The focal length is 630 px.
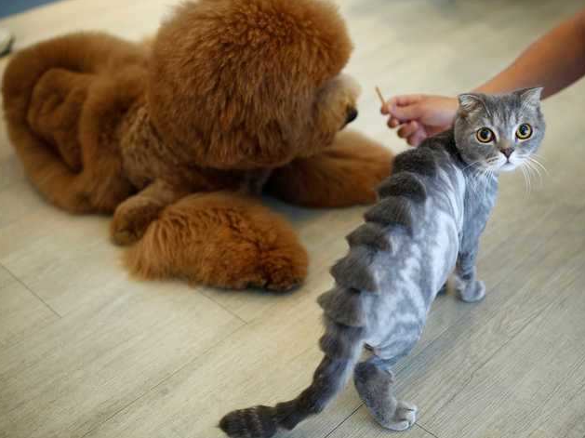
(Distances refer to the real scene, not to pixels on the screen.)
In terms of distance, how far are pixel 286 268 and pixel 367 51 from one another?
0.97 metres

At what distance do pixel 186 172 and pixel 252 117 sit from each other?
0.21 meters

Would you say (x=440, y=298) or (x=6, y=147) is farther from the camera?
(x=6, y=147)

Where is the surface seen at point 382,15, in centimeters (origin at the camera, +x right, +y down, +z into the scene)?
(29, -66, 202)

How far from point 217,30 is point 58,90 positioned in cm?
49

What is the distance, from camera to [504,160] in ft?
2.83

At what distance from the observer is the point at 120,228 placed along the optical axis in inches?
47.8

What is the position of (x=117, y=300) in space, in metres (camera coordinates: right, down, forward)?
(-0.31, 0.15, 1.14)

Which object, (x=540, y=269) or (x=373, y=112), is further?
(x=373, y=112)

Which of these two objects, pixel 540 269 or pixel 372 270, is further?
pixel 540 269

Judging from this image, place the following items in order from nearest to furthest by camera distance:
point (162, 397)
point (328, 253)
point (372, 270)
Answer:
point (372, 270)
point (162, 397)
point (328, 253)

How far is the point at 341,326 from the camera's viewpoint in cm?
77

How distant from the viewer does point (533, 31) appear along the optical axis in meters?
1.83

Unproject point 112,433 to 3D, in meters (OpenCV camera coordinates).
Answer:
(-0.26, 0.31, 0.91)

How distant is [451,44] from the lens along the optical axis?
1816mm

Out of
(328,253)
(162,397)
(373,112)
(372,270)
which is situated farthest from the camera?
(373,112)

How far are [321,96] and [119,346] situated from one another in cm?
54

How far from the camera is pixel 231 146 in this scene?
42.2 inches

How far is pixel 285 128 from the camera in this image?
107 cm

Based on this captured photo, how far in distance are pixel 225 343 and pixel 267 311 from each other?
0.30 ft

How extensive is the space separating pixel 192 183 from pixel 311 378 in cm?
45

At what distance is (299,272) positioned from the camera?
1101 mm

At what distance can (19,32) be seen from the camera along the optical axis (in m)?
2.14
